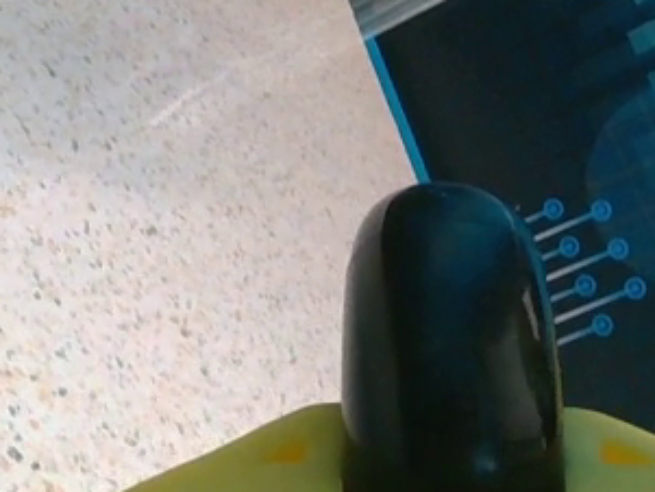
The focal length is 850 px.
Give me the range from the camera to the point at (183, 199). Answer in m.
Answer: 0.395 m
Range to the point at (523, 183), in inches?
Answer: 30.0 in
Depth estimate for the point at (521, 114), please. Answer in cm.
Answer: 76.4 cm
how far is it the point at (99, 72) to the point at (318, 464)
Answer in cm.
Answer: 32.3 cm
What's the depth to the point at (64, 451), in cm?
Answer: 27.9 cm
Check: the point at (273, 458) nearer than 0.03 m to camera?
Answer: no
